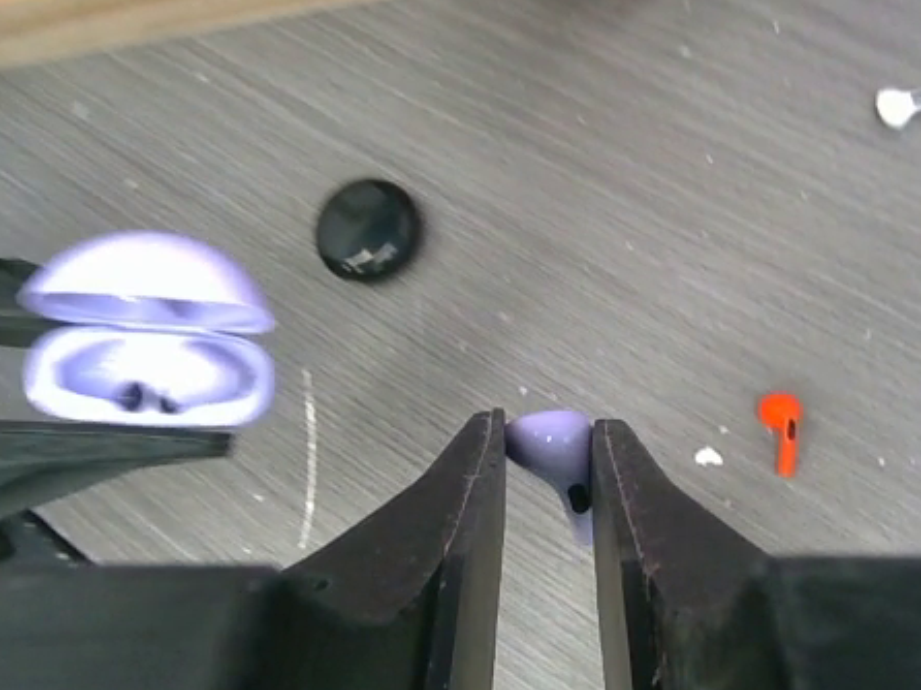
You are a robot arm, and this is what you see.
Input: my fingertips and the lilac earbud seen at (546,441): how far apart?
Output: I'd put it at 1.0 cm.
Input: What distance along the pointing axis separates the jaws from the round plastic case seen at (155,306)?
Output: About 3.1 cm, forward only.
Input: teleop check: sideways distance from claw to the round plastic case?
Output: Something like 8.3 cm left.
